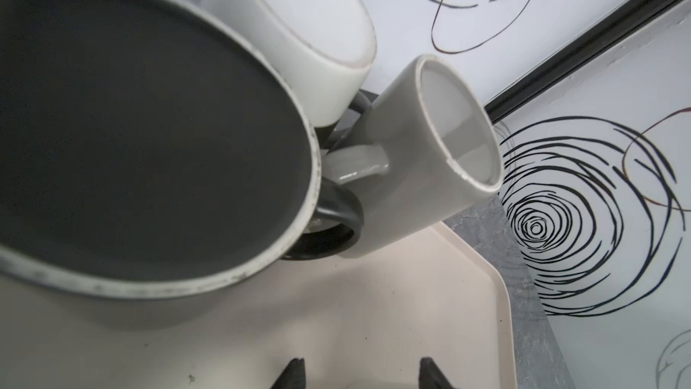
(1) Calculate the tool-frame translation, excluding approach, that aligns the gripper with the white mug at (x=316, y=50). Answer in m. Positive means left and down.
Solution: [+0.016, -0.099]
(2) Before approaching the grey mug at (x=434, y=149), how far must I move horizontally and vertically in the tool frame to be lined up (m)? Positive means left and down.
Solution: [-0.032, -0.065]
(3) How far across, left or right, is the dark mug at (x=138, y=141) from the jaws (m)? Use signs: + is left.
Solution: +0.049
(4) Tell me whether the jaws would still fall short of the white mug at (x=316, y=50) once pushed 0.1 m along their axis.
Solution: No
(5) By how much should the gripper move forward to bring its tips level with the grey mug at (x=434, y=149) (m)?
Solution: 0.049
